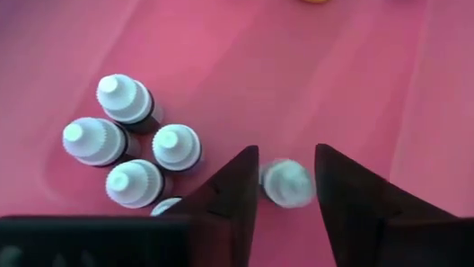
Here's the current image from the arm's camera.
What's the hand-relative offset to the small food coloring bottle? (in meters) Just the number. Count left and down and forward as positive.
(0.001, 0.010, -0.003)

